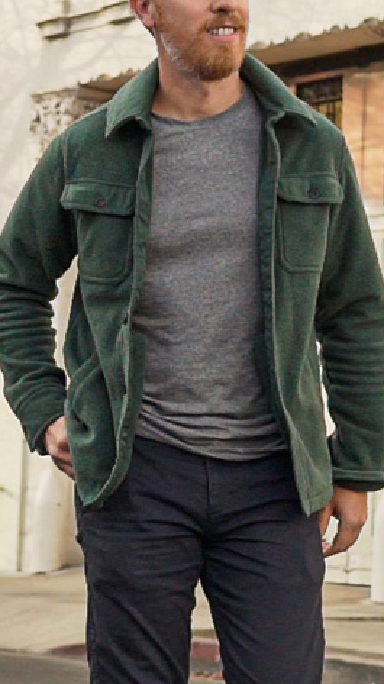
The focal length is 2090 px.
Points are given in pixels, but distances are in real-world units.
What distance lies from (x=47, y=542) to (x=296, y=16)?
5.26 m

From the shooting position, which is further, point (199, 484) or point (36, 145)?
point (36, 145)

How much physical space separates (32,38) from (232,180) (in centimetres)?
1573

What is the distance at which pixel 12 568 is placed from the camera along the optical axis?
1909 centimetres

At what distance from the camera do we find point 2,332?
452 cm

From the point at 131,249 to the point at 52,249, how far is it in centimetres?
32

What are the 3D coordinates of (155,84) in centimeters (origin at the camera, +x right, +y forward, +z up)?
(-7, 431, 53)

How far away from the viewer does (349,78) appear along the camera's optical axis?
1698cm

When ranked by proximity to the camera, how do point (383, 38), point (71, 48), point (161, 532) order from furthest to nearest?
point (71, 48), point (383, 38), point (161, 532)

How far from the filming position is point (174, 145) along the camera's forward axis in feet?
13.9

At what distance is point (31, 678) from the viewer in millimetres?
11897

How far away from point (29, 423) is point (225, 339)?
0.48m

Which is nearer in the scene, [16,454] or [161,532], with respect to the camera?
[161,532]

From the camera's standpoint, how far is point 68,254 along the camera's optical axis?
4.48 meters

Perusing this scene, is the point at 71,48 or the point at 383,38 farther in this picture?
the point at 71,48

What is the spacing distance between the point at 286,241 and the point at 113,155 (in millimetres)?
390

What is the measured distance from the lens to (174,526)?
13.6 feet

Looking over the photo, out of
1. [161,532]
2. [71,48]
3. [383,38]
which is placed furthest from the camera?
[71,48]

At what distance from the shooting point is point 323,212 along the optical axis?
429 centimetres

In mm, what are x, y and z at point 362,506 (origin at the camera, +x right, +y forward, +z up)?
(357, 4374, -344)

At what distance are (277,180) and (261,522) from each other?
0.69 metres

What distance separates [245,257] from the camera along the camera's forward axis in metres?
4.19

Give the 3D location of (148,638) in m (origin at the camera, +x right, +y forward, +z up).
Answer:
(-0.09, 4.11, -0.58)
